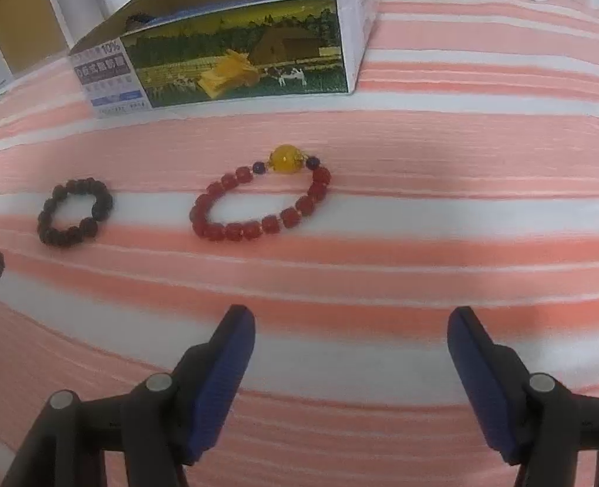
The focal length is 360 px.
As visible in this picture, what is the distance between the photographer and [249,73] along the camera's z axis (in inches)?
9.70

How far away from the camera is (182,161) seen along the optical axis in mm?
236

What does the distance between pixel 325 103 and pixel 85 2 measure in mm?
612

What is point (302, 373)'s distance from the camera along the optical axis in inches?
5.36

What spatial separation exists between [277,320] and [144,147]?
188 millimetres

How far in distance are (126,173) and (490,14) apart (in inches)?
16.37

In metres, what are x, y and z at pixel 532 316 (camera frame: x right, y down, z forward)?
(0.095, 0.033, 0.125)

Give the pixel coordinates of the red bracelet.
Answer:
[261,192]

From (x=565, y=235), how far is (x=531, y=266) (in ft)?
0.096

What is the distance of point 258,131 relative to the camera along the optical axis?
0.778 ft

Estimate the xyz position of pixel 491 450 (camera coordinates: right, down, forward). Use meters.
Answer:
(0.064, 0.076, 0.100)

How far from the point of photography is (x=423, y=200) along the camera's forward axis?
0.174 m

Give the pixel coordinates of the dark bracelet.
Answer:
[76,211]

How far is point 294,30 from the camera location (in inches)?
8.22

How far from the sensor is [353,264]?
0.161 metres

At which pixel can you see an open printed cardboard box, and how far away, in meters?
(233, 43), 0.225 meters

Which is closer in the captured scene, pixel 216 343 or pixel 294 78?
pixel 216 343

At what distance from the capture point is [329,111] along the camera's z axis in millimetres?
237

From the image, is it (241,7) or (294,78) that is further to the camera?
(294,78)

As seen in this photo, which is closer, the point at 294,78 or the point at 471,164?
the point at 471,164
